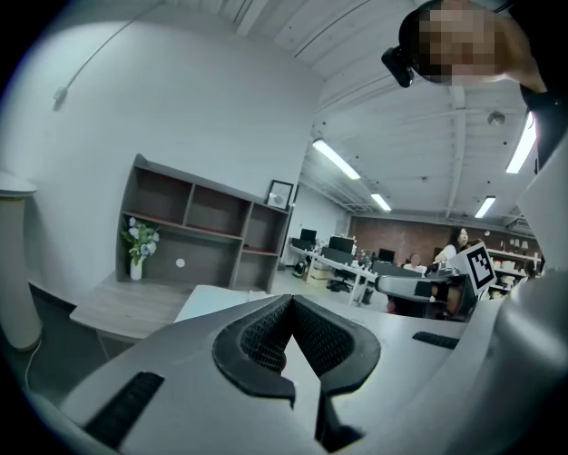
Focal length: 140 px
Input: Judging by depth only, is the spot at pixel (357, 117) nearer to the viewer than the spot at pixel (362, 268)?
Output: yes
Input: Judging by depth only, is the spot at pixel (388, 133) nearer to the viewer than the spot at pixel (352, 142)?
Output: yes
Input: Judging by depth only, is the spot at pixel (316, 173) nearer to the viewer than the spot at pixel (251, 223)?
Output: no
